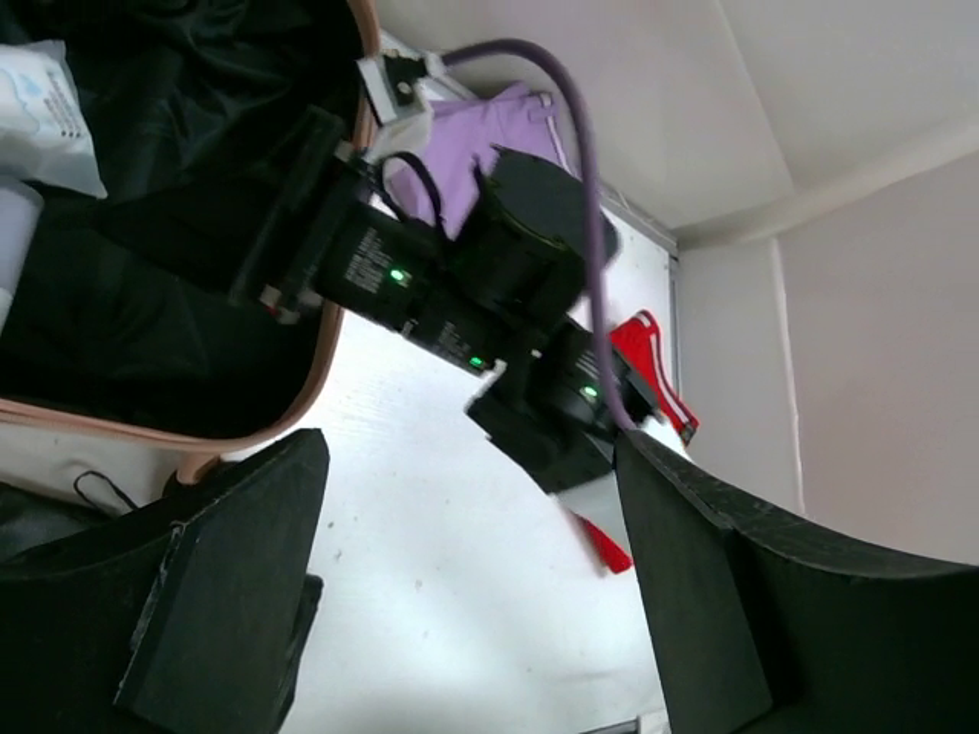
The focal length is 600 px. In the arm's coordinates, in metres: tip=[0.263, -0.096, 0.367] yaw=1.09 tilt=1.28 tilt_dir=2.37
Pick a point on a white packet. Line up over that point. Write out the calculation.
White packet: pixel (46, 138)
Spot straight below the gripper: (123, 504)
Gap right in the image ≈ -0.083 m
Gap up in the image ≈ 0.218 m
Image right, in the arm's axes = (cos(yaw), sin(yaw)) = (cos(1.09), sin(1.09)) = (0.462, 0.887)
Image up, in the arm's axes = (-sin(yaw), cos(yaw)) = (-0.887, 0.462)
Move = gap right · image right + gap up · image up = -0.083 · (0.462, 0.887) + 0.218 · (-0.887, 0.462) = (-0.232, 0.027) m
Goal = tip + move = (0.263, -0.096) + (-0.232, 0.027) = (0.031, -0.069) m
Distance to move = √((-0.232)² + 0.027²) = 0.234 m
Lined up before moving (within 0.02 m)? 0.234 ≥ 0.02, so no
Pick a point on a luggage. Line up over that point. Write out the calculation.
Luggage: pixel (120, 347)
Spot straight below the gripper: (123, 504)
Gap right in the image ≈ -0.020 m
Gap up in the image ≈ 0.103 m
Image right, in the arm's axes = (cos(yaw), sin(yaw)) = (cos(1.09), sin(1.09)) = (0.462, 0.887)
Image up, in the arm's axes = (-sin(yaw), cos(yaw)) = (-0.887, 0.462)
Move = gap right · image right + gap up · image up = -0.020 · (0.462, 0.887) + 0.103 · (-0.887, 0.462) = (-0.101, 0.030) m
Goal = tip + move = (0.263, -0.096) + (-0.101, 0.030) = (0.162, -0.066) m
Distance to move = √((-0.101)² + 0.030²) = 0.105 m
Lined up before moving (within 0.02 m)? 0.105 ≥ 0.02, so no
